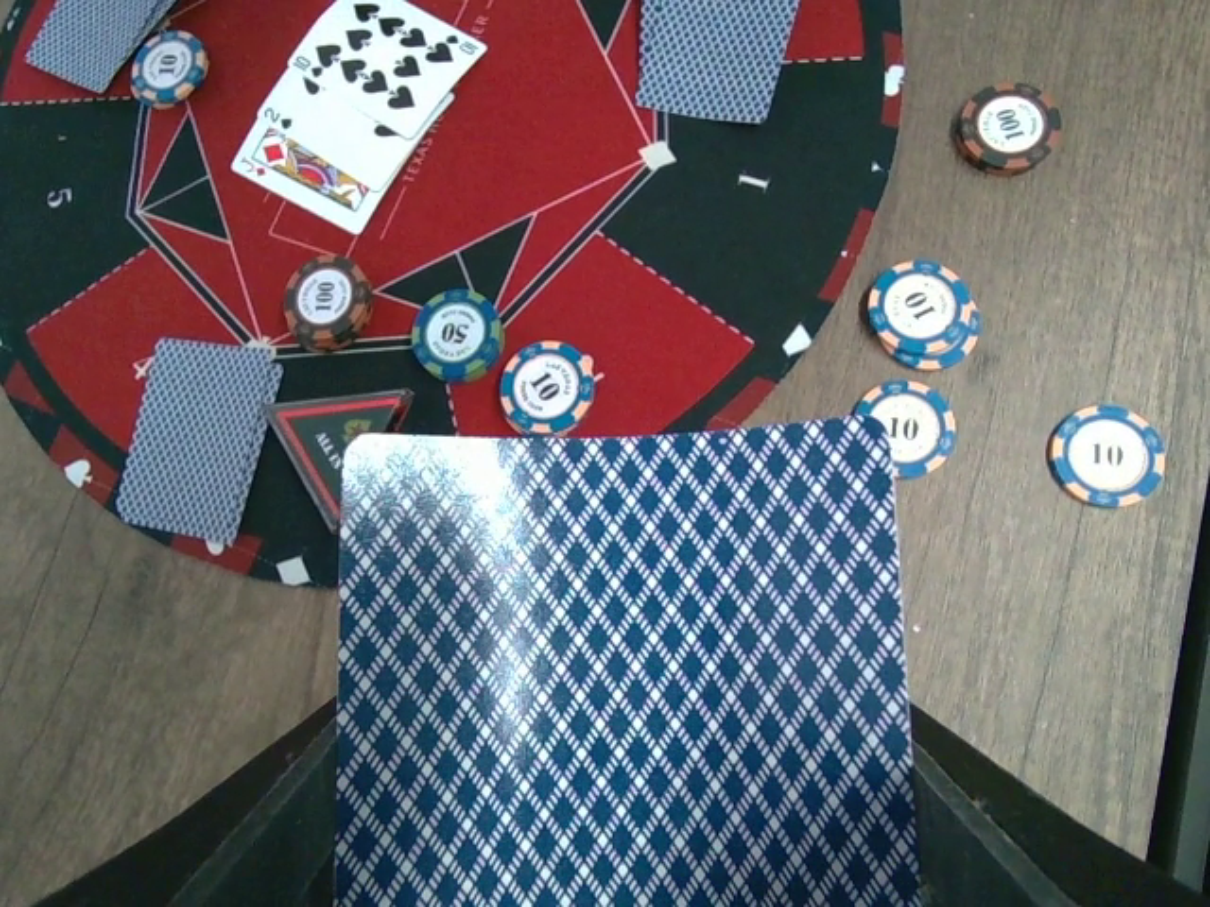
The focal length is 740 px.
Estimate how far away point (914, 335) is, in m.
0.299
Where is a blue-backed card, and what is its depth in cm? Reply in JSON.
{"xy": [624, 662], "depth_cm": 7.6}
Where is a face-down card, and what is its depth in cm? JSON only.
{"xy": [197, 439], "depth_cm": 34.2}
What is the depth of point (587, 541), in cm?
7.9
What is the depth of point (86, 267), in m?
0.372
